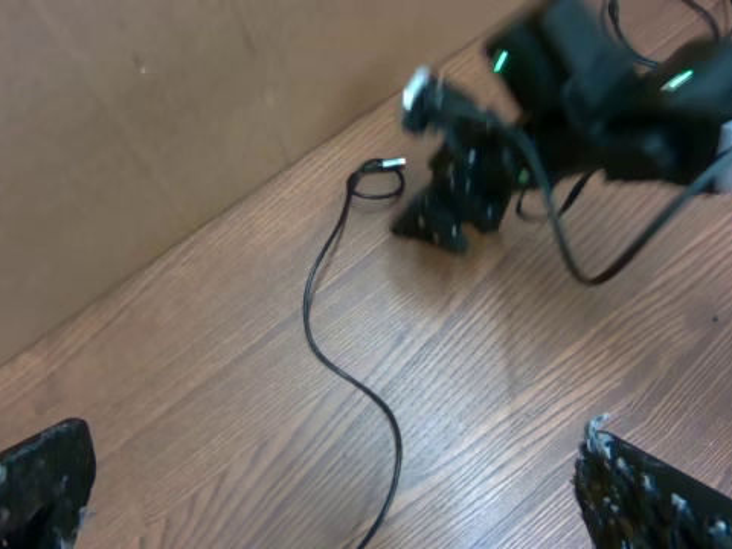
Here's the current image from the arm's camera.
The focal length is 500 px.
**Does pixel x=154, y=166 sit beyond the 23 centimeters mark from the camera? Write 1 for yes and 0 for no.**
1

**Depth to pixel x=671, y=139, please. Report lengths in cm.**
28.6 centimeters

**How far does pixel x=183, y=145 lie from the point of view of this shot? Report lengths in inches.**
19.5 inches

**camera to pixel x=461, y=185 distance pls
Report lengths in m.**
0.412 meters

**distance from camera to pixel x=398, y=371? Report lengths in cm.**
51.6 centimeters

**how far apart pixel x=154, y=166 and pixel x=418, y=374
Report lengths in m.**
0.342 meters

